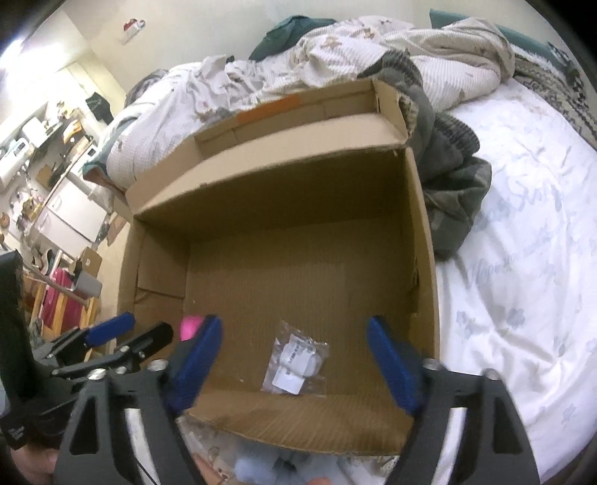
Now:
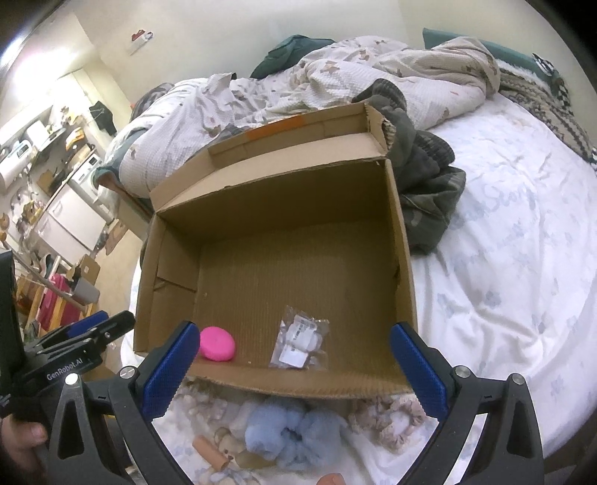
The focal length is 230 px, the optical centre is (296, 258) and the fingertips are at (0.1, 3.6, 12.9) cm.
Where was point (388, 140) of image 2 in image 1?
[408, 122]
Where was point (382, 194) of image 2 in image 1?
[398, 189]
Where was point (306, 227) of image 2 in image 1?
[305, 226]
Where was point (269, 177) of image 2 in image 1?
[260, 170]
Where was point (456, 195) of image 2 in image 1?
[483, 193]
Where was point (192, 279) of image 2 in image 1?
[180, 284]
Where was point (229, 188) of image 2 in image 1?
[212, 184]
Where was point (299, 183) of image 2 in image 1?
[296, 175]
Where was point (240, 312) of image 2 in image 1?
[230, 326]
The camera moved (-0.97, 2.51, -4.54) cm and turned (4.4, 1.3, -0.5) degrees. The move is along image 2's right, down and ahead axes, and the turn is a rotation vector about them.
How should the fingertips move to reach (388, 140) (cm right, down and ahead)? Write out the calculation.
Match in image 1: (408, 122)
Lens distortion: too large to triangulate
Estimated depth: about 17.1 cm
Right of the camera: about 8.0 cm
Down from the camera: about -10.4 cm
Offset = (right, down, depth) - fingertips = (8.0, -10.4, 17.1) - (0.1, 3.6, 12.9) = (7.9, -14.0, 4.2) cm
Between the fingers? no
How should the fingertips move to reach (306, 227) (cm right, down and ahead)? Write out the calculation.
Match in image 1: (305, 226)
Lens distortion: small
With the camera's turn undone = (305, 226) rotated by (-4.4, -1.3, 0.5) degrees = (300, 244)
Disparity in y = 244 - 227 = 17 px
Pixels from centre = 244 - 258 = -14 px
Depth = (focal length * move down - pixels from centre * move ahead) / disparity = (230 * 2.51 - (-14) * (-4.54)) / 17 = (577.3 - 63.56) / 17 = 513.74 / 17 = 30.2 cm
Right of the camera = (x - centre x) * depth / focal length = (306 - 296) * 30.2 / 230 = 1.3 cm
Down from the camera = (y - centre y) * depth / focal length = (227 - 258) * 30.2 / 230 = -4.1 cm
Offset = (right, down, depth) - fingertips = (1.3, -4.1, 30.2) - (0.1, 3.6, 12.9) = (1.2, -7.7, 17.3) cm
Between the fingers? no
